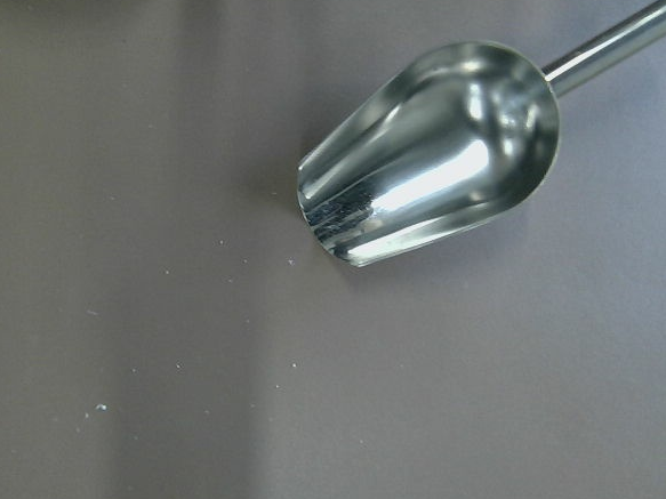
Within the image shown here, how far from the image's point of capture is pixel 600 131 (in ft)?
1.056

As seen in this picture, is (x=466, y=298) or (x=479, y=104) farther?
(x=466, y=298)

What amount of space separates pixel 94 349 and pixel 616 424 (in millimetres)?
317

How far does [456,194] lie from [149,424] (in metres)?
0.226

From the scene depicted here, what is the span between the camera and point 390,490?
0.315 metres

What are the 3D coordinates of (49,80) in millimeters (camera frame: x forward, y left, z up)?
(320, 173, 103)

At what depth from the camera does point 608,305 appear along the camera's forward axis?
319mm

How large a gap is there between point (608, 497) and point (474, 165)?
0.215 meters

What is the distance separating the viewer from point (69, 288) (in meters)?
0.317

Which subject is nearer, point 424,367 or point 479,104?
point 479,104

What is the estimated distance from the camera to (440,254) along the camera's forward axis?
1.049 ft

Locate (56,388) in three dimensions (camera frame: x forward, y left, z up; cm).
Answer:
(31.5, 16.7, -8.4)

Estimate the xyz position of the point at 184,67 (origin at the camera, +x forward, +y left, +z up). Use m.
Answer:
(0.321, 0.090, 0.111)

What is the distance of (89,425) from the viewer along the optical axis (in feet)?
1.032

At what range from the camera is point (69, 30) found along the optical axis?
0.321 m

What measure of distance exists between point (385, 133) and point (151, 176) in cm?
14.3

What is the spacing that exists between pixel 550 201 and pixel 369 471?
19.5 centimetres

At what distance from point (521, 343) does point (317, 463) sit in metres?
0.142

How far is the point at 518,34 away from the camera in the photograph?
12.74 inches

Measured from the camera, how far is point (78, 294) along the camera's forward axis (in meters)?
0.317

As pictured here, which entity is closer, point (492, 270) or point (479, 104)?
point (479, 104)
